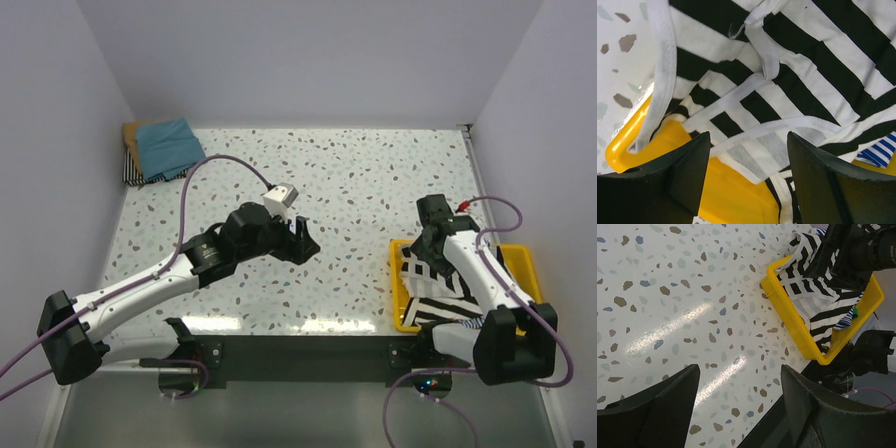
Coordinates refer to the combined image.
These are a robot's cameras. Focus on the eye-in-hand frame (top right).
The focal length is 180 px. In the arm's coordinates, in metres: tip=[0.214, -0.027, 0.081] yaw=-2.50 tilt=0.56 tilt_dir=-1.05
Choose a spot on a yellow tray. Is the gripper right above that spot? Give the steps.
Yellow tray: pixel (737, 196)
Where the gripper would land: (746, 119)
Error right in the picture ≈ -0.011 m
Error up in the picture ≈ -0.105 m
Picture right, in the arm's axes = (cos(yaw), sin(yaw)) = (cos(-2.50), sin(-2.50)) = (-0.801, -0.598)
Picture up, in the arm's axes = (-sin(yaw), cos(yaw)) = (0.598, -0.801)
Move = error right * picture right + error up * picture up = -0.011 * (-0.801, -0.598) + (-0.105) * (0.598, -0.801) = (-0.054, 0.091) m
Target = tip + move = (0.214, -0.027) + (-0.054, 0.091) = (0.160, 0.064) m
Length of the move = sqrt((-0.054)^2 + 0.091^2) = 0.106 m
Lined up (within 0.02 m)? 0.106 >= 0.02, so no
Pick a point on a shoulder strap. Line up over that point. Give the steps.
Shoulder strap: pixel (765, 56)
Where the gripper would land: (746, 119)
Error right in the picture ≈ 0.017 m
Error up in the picture ≈ 0.062 m
Picture right, in the arm's axes = (cos(yaw), sin(yaw)) = (cos(-2.50), sin(-2.50)) = (-0.801, -0.598)
Picture up, in the arm's axes = (-sin(yaw), cos(yaw)) = (0.598, -0.801)
Move = error right * picture right + error up * picture up = 0.017 * (-0.801, -0.598) + 0.062 * (0.598, -0.801) = (0.023, -0.060) m
Target = tip + move = (0.214, -0.027) + (0.023, -0.060) = (0.237, -0.087) m
Length of the move = sqrt(0.023^2 + (-0.060)^2) = 0.064 m
Lined up before moving (within 0.02 m)? 0.064 >= 0.02, so no
